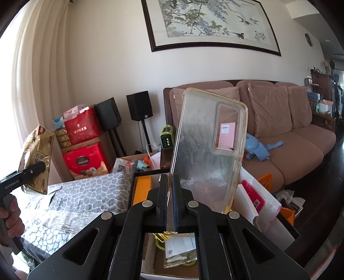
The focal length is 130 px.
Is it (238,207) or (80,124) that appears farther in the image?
(80,124)

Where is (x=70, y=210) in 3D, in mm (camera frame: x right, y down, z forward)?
(-332, 227, 314)

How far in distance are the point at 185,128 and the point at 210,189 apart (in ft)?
0.195

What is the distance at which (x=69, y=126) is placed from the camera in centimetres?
78.7

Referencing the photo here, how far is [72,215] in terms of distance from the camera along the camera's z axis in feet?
0.950

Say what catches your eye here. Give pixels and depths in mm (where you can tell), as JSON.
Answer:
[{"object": "tissue pack", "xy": [36, 159]}, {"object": "grey cobble-patterned cloth", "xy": [86, 194], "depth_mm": 396}, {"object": "brown sofa", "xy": [279, 134], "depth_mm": 890}]

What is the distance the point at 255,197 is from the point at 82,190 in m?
0.565

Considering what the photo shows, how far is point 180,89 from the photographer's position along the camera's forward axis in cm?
96.5

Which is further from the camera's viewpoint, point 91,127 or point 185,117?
point 91,127

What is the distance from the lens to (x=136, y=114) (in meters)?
1.001

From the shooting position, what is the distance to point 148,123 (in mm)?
1237

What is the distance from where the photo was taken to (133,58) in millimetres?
1013

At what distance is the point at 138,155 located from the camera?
3.122 feet

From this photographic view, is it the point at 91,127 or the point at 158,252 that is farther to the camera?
the point at 91,127

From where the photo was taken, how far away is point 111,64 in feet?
3.300

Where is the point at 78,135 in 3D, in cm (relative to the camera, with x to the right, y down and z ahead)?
(-66.7, -5.4, 81.5)

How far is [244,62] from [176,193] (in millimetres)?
1532

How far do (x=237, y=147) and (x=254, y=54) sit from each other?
1622 mm
